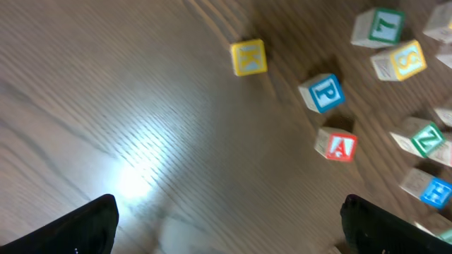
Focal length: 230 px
Input: 1.3 cm: is the yellow cube at pixel (247, 50) wider than that?
A: No
B: Yes
Output: B
Input: Along the viewing direction, how far away is the yellow cube at pixel (247, 50)?
A: 12.0 cm
B: 21.9 cm
Output: B
Input: How far is the blue-faced cube at pixel (320, 90) from me, looking through this camera?
A: 5.0 cm
B: 10.7 cm
C: 22.9 cm
D: 48.8 cm
Output: C
